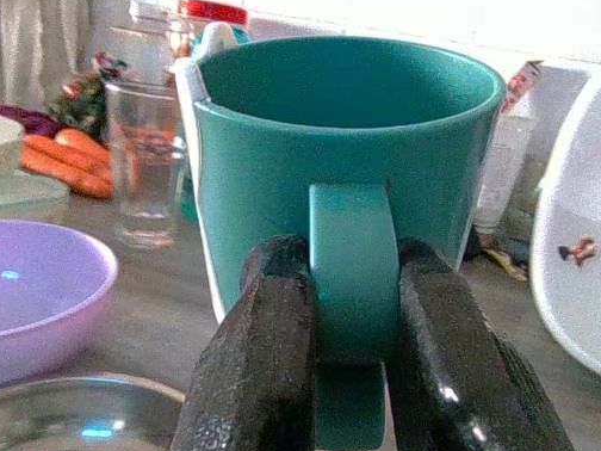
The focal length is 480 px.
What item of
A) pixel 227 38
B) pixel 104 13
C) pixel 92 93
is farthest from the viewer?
pixel 104 13

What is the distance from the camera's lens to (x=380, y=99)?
15.7 centimetres

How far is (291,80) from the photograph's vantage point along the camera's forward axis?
157 mm

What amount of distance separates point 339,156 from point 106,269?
0.24 m

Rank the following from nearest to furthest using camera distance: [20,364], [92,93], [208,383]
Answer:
[208,383] → [20,364] → [92,93]

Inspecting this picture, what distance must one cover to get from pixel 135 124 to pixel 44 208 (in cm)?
11.0

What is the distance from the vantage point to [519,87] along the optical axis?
0.59m

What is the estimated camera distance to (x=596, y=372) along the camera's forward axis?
349mm

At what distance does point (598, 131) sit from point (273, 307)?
17.77 inches

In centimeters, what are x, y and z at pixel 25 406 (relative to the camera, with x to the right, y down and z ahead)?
(-13.2, 8.6, 22.9)

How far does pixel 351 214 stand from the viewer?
0.279ft

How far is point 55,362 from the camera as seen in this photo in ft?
0.81

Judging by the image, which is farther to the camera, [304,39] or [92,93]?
[92,93]

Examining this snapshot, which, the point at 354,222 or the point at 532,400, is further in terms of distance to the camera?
the point at 354,222

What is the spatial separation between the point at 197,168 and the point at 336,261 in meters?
0.05

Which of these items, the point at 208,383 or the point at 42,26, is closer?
the point at 208,383

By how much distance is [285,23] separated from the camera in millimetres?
765

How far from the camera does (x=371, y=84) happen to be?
6.15 inches

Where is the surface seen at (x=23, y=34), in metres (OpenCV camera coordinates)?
(-0.546, -0.377, 0.948)

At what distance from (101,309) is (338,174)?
216 millimetres

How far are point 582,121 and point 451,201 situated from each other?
40.0 centimetres

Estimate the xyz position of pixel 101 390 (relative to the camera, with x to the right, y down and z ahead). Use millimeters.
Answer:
(-99, 83, 240)

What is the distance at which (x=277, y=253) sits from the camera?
0.280 feet
